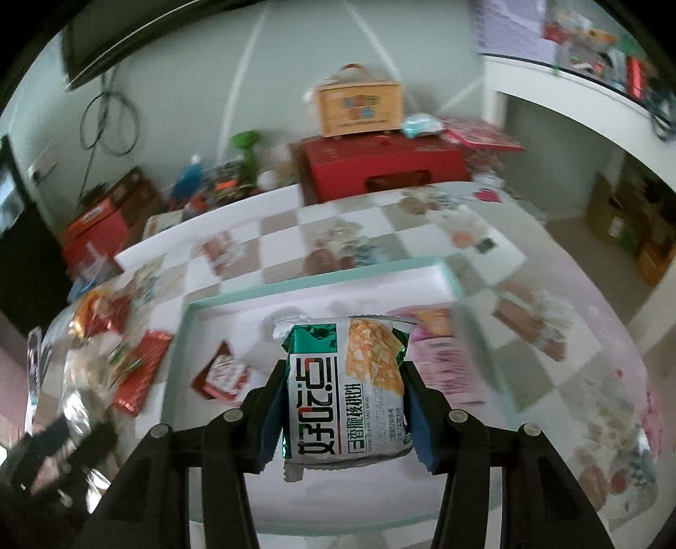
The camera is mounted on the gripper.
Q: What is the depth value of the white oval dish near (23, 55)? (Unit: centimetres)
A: not in this picture
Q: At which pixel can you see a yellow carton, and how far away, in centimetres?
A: (359, 106), 48.3 cm
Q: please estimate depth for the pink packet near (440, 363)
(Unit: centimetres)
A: 17.9 cm
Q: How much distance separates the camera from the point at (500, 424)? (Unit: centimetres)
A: 16.3 cm
